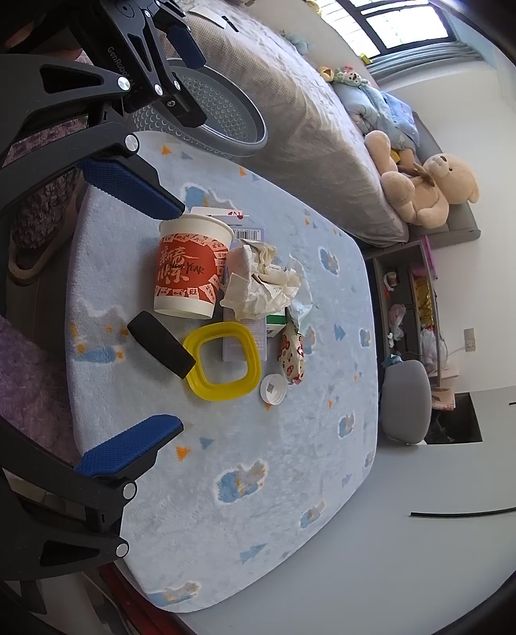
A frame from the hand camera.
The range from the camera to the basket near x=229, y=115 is 39.1 cm.
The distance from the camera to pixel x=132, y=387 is 19.0 cm.
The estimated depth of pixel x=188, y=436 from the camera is 21.9 cm.
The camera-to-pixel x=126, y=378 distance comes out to 18.8 cm.
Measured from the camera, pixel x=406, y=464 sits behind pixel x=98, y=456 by 55.2 cm.
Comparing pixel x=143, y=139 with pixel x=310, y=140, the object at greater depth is pixel x=310, y=140.
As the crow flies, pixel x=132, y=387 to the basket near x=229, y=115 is 54.0 cm.
